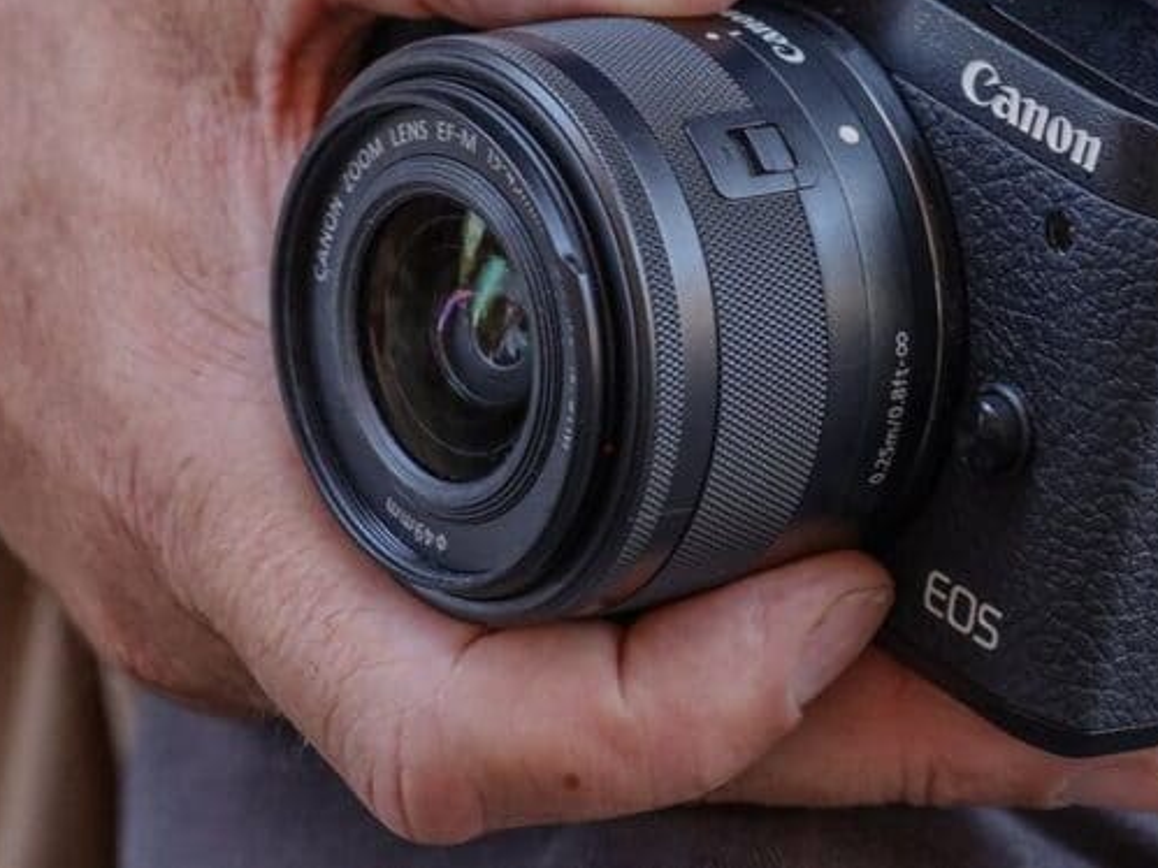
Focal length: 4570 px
Depth reading at the spot at (869, 358)? Answer: About 46.9 cm.
Depth of the black mirrorless camera @ (876, 205) from the viewer? Answer: Looks like 47.1 cm.
How much distance separates the camera from the spot at (335, 502)? Answer: The spot at (335, 502) sits about 49.2 cm away.
Say the depth of the lens glass element @ (446, 337). Answer: Approximately 49.0 cm.
Quick one: depth of the spot at (414, 516)? Answer: Its depth is about 48.3 cm.
Now find how far the camera lens @ (616, 309) is from the black mirrorless camera @ (876, 205). Answer: That's roughly 3.5 cm.
From this vantage point, how far off is the camera lens @ (616, 309)? Answer: 45.3 cm from the camera.
Guess how far the spot at (1040, 261) is from the lens. Answer: 46.3 cm.
